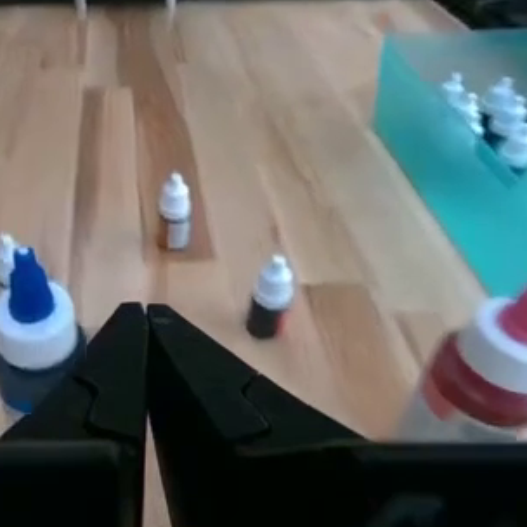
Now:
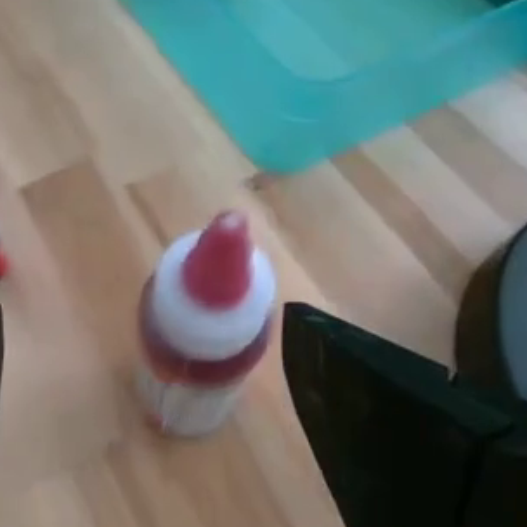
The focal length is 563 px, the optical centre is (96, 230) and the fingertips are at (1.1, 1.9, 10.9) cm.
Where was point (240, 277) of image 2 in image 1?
out of view
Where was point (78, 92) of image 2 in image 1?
[363, 237]
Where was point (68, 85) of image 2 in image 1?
[356, 229]
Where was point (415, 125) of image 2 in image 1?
out of view
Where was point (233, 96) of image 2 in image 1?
[515, 269]
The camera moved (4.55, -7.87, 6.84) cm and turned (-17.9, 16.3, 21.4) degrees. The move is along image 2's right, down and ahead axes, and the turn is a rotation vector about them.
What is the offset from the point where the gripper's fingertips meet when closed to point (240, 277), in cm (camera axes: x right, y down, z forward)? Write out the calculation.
Same point in image 1: out of view, so can't triangulate
Depth by eye ≈ 11.5 cm
Right of the camera = (x - centre x) * depth / focal length = (240 - 96) * 11.5 / 563 = 2.9 cm
Down from the camera = (y - centre y) * depth / focal length = (277 - 230) * 11.5 / 563 = 1.0 cm
Offset = (right, down, depth) - fingertips = (2.9, 1.0, 11.5) - (1.1, 1.9, 10.9) = (1.8, -0.9, 0.6) cm
Would closing now pinch that exact spot? maybe
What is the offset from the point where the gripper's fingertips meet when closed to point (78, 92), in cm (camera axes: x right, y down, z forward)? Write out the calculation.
Same point in image 1: (363, 237)
Lens distortion: small
Without the rotation = (363, 237) rotated by (17.9, -16.3, -21.4) degrees = (152, -3)
Disparity in y = -3 - 92 = -95 px
Pixels from centre = -3 - 230 = -233 px
Depth = (focal length * move down - pixels from centre * move ahead) / disparity = (563 * (-7.87) - (-233) * 6.84) / (-95) = (-4430.81 - (-1593.72)) / (-95) = -2837.09 / (-95) = 29.9 cm
Right of the camera = (x - centre x) * depth / focal length = (78 - 96) * 29.9 / 563 = -1.0 cm
Down from the camera = (y - centre y) * depth / focal length = (92 - 230) * 29.9 / 563 = -7.3 cm
Offset = (right, down, depth) - fingertips = (-1.0, -7.3, 29.9) - (1.1, 1.9, 10.9) = (-2.1, -9.2, 19.0) cm
Would closing now pinch that exact spot? no
